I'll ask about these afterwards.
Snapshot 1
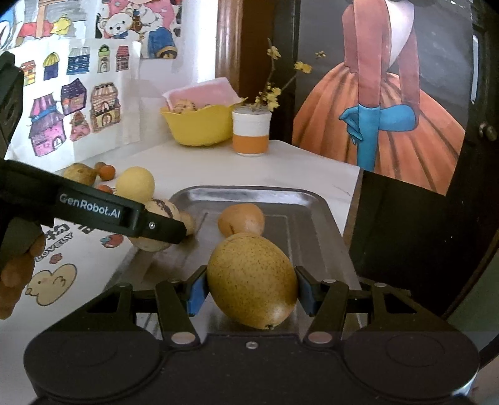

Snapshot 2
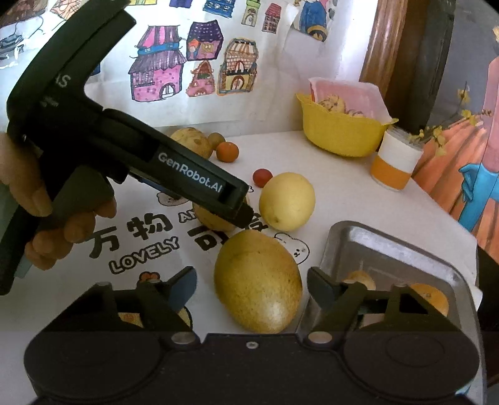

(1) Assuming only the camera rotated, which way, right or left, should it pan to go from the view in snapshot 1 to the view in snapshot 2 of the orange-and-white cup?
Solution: left
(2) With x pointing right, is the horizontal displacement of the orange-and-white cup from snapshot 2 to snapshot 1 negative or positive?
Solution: negative
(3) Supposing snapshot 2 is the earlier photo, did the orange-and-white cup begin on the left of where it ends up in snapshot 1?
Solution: no
